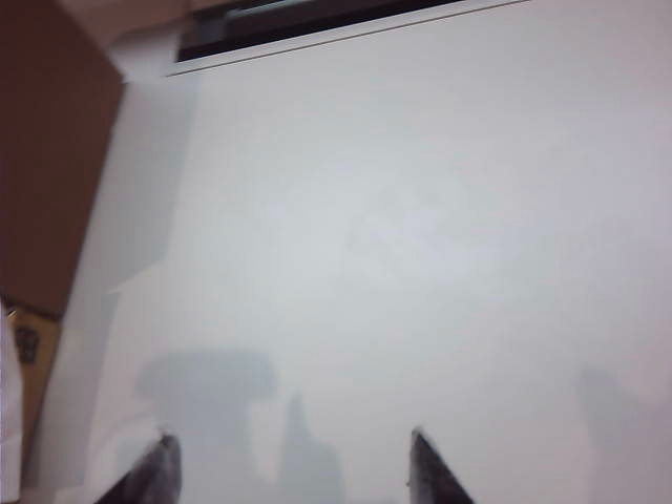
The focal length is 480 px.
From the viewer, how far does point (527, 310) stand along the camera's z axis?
0.294m

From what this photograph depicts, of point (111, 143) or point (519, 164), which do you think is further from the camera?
point (111, 143)

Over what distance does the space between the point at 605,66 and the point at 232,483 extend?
15.10 inches

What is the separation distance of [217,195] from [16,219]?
13.8 centimetres

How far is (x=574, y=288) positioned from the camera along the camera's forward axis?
293 mm

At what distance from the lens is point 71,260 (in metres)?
0.378

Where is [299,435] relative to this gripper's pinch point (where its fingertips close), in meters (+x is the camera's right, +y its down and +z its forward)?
(-0.017, 0.077, 0.199)

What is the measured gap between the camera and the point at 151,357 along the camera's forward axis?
339 mm

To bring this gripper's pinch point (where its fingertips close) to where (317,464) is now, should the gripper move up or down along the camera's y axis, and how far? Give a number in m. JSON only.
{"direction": "down", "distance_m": 0.091}

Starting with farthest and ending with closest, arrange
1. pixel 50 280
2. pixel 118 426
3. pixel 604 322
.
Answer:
pixel 50 280 > pixel 118 426 > pixel 604 322

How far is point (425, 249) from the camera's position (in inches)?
12.80

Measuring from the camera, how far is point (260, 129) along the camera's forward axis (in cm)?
40.1

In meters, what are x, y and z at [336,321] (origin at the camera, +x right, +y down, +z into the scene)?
(-0.004, 0.048, 0.319)

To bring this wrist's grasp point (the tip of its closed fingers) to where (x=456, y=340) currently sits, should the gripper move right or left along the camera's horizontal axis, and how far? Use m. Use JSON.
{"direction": "right", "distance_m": 0.080}

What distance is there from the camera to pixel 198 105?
16.87 inches

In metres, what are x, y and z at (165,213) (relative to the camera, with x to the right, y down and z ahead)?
(-0.143, -0.030, 0.388)

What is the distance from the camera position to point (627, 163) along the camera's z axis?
0.318 meters

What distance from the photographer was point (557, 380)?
27.5cm

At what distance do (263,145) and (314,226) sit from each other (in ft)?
0.303

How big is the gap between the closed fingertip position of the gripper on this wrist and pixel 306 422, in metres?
0.214

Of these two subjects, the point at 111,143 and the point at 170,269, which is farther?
the point at 111,143

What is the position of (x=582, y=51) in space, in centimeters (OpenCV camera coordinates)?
(18.0, -14.9, 36.0)

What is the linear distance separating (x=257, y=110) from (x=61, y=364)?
251 mm

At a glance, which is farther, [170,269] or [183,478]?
[170,269]

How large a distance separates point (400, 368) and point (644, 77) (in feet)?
0.882

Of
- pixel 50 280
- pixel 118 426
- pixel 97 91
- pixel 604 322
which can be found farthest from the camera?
pixel 97 91

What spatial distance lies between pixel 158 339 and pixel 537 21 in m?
0.380
